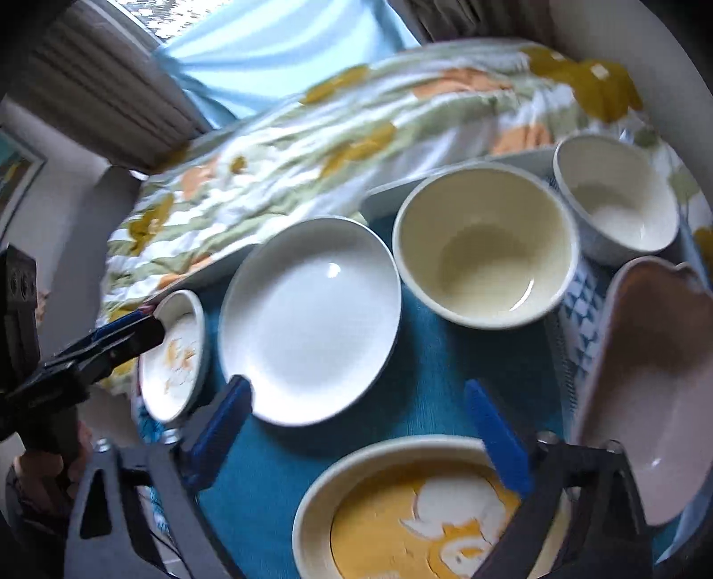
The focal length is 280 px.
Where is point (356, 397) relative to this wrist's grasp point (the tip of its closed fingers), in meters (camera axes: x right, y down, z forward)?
(-0.002, 0.028, 0.049)

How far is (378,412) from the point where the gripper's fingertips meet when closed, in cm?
8.5

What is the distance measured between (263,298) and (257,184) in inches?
22.56

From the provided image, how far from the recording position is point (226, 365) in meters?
0.228

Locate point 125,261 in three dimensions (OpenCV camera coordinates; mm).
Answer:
(-899, -160, 761)

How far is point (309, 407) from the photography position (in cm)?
19.6

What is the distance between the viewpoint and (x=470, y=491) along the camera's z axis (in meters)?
0.135

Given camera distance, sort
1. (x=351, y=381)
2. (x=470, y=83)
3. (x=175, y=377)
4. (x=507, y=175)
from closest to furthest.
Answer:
1. (x=507, y=175)
2. (x=351, y=381)
3. (x=175, y=377)
4. (x=470, y=83)

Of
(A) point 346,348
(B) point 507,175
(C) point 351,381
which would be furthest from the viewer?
(A) point 346,348

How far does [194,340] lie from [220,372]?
73mm

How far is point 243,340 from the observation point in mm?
246

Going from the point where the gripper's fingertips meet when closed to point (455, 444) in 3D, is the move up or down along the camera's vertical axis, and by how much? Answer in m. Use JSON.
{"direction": "down", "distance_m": 0.045}

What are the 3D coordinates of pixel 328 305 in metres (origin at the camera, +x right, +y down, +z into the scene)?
(-0.027, 0.002, 0.244)

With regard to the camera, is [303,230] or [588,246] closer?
[588,246]

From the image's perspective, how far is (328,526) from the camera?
0.163 m

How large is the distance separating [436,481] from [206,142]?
1.447m

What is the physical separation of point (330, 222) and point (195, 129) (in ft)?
4.476

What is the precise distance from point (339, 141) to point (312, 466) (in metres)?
0.696

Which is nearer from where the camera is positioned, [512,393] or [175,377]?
[512,393]

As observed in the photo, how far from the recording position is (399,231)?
169 mm

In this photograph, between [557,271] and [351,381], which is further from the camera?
[351,381]

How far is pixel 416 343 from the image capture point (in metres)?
0.205

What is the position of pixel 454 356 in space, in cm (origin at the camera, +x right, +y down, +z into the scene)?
(7.1, 3.9, 19.1)

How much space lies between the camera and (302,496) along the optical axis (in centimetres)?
19.4

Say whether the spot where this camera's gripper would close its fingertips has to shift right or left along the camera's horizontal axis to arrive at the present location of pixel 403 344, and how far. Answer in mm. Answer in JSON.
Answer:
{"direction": "right", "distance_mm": 34}

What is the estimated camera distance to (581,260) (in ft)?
0.541

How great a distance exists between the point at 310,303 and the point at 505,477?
0.702 ft
